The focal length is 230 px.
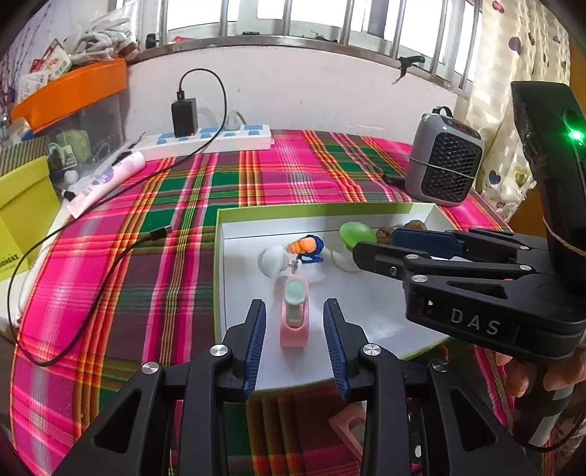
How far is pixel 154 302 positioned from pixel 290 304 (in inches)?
4.33

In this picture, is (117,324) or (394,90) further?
(394,90)

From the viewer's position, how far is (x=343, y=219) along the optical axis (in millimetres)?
225

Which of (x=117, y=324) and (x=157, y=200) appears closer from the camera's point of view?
(x=117, y=324)

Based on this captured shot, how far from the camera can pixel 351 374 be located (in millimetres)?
68

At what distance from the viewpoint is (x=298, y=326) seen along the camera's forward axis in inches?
5.47

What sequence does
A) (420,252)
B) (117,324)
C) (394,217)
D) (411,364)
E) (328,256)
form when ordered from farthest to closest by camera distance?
(394,217) → (328,256) → (117,324) → (420,252) → (411,364)

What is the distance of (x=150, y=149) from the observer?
32.2 centimetres

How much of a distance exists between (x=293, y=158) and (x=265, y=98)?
0.758 ft

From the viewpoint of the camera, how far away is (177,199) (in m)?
0.25

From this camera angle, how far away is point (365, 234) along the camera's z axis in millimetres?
189

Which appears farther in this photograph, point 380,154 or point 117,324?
point 380,154

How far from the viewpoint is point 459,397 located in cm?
4.5

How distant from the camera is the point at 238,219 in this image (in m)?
0.20

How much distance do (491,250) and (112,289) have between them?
299 millimetres

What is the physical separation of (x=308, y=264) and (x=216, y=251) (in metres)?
0.08

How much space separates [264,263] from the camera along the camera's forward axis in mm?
178

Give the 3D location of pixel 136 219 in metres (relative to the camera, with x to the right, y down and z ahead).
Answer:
(-0.179, -0.022, 0.222)

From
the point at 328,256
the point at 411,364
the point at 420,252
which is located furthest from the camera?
the point at 328,256

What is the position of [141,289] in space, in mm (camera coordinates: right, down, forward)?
(-129, 43, 163)

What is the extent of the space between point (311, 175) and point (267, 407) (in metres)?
0.28

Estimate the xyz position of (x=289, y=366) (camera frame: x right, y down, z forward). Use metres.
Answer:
(-0.003, 0.084, 0.135)

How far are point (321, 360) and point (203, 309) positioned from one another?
94 millimetres
